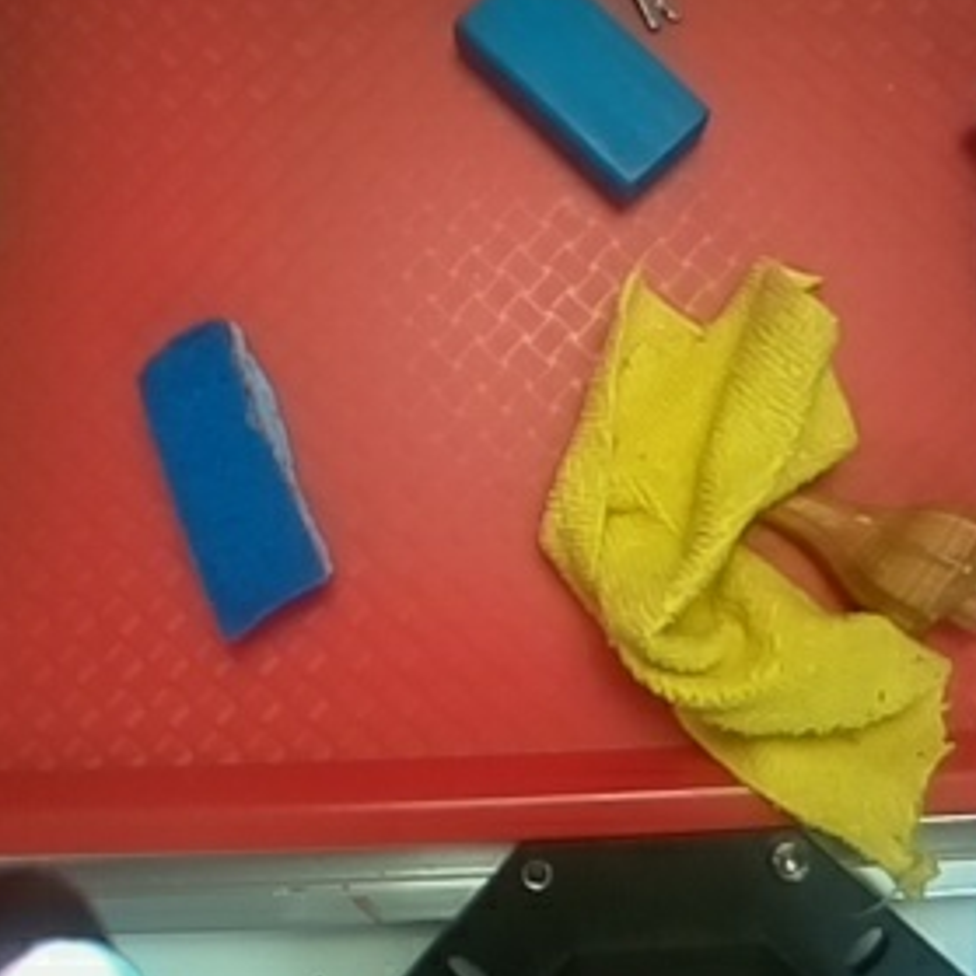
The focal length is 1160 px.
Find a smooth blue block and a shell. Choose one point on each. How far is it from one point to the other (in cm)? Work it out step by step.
Smooth blue block: pixel (582, 78), depth ~ 28.4 cm
Shell: pixel (935, 564), depth ~ 26.3 cm
Difference across the image ~ 14.5 cm
Depth difference = 28.4 - 26.3 = 2.1 cm
Straight-line distance = sqrt(difference across the image**2 + depth difference**2) = sqrt(14.5**2 + 2.1**2) = 14.7 cm
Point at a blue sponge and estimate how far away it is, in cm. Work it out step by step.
Location: (236, 474)
Edges: (184, 332), (278, 614)
Apparent span = sqrt((278 - 184)**2 + (614 - 332)**2) = 297 px
True span ~ 7.3 cm
Distance = focal length * true span / apparent span = 1160 * 7.3 / 297 = 28.5 cm
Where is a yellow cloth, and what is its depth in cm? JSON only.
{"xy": [732, 557], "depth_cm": 27.6}
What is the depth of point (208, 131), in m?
0.29
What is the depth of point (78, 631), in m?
0.28
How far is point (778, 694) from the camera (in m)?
0.27
